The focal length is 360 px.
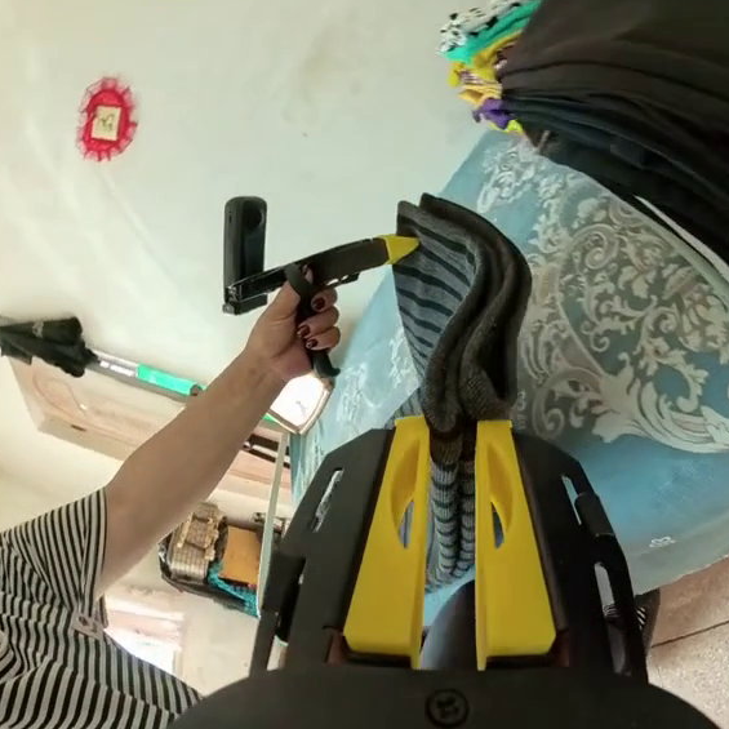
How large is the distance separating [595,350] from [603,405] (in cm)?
7.3

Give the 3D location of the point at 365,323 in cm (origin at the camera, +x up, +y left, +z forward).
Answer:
(15.0, -0.2, 135.3)

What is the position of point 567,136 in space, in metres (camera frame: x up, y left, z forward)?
(0.256, -0.196, 0.314)

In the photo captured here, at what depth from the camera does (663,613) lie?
0.537m

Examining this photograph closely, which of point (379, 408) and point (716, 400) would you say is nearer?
point (716, 400)

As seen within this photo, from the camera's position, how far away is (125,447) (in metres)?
2.418

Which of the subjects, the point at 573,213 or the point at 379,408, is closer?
the point at 573,213

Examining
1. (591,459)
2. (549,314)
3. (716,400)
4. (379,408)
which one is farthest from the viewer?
(379,408)

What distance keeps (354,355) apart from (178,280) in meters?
0.806

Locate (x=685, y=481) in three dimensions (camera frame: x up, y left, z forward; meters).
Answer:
(-0.094, -0.278, 0.223)

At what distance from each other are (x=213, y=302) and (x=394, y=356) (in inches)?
36.92

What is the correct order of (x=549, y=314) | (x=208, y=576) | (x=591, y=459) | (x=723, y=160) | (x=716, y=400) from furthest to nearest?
(x=208, y=576)
(x=549, y=314)
(x=591, y=459)
(x=716, y=400)
(x=723, y=160)

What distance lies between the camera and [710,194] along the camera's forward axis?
0.158m

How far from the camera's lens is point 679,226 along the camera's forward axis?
213 millimetres

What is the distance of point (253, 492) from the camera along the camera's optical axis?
2.624 m

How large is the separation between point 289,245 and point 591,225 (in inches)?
43.12

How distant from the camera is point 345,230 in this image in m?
1.282

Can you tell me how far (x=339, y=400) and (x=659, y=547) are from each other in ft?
3.713

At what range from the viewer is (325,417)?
145.3 centimetres

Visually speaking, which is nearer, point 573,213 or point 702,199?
point 702,199

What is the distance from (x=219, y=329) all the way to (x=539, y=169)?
54.69 inches

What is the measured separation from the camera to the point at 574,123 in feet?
0.919

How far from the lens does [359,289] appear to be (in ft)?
4.548
